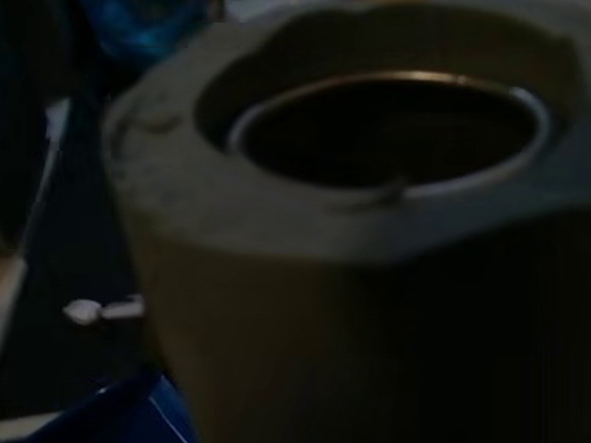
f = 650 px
Could you check which is nearer to the camera, the spot at pixel (101, 4) or the spot at pixel (20, 318)?
(1) the spot at pixel (20, 318) (2) the spot at pixel (101, 4)
Answer: 1
What is the direct line distance between the spot at pixel (85, 325) and the spot at pixel (517, 20)?
(1) 4233 millimetres (2) 991 millimetres (3) 2609 millimetres (4) 1608 millimetres
Answer: 2
What is the true 3D distance from the spot at pixel (288, 406) to the spot at pixel (20, 318)?
(1) 2055 millimetres (2) 1069 millimetres
Answer: 2
Guess how far the spot at pixel (225, 98) is from the lens.
(1) 16 millimetres (2) 76 millimetres (3) 7 millimetres (4) 35 millimetres
Answer: 2
Depth order question: does the spot at pixel (275, 435) come after the spot at pixel (85, 325) going away from the camera?
(1) No (2) Yes
Answer: 1
Report the depth value at the spot at pixel (288, 406).
(1) 18 millimetres (2) 60 millimetres (3) 33 millimetres (4) 109 millimetres
Answer: 2
